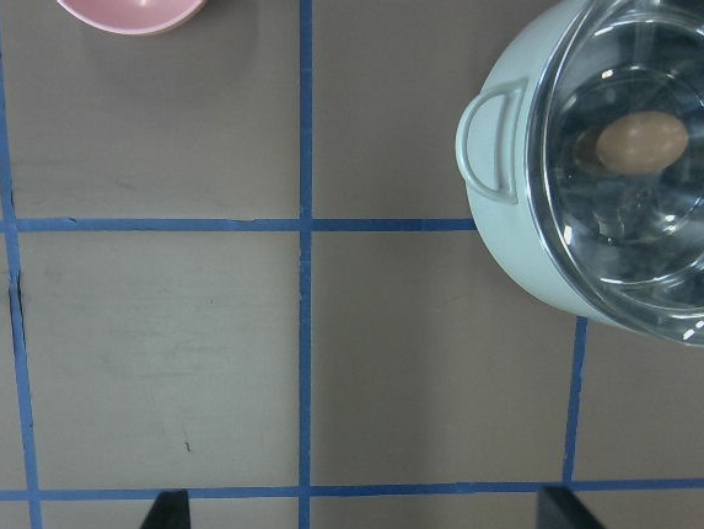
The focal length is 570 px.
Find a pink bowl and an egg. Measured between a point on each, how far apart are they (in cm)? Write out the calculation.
Pink bowl: at (145, 21), depth ≈ 41.0 cm
Egg: at (643, 142), depth ≈ 39.0 cm
Gap across the image ≈ 36.0 cm
Depth gap = 41.0 - 39.0 = 2.0 cm
Straight-line distance = sqrt(gap across the image^2 + depth gap^2) = sqrt(36.0^2 + 2.0^2) = 36.1 cm
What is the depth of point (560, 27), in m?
0.329
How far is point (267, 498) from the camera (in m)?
0.509
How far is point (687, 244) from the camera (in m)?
0.423
